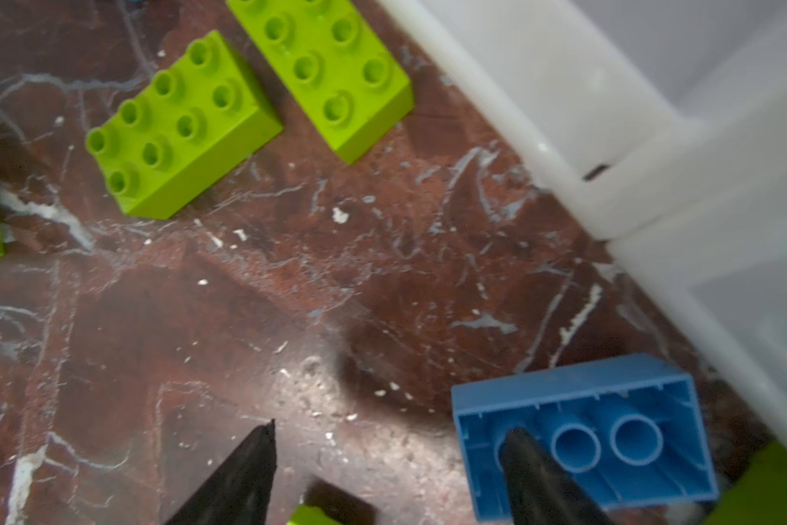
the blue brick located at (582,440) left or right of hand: Right.
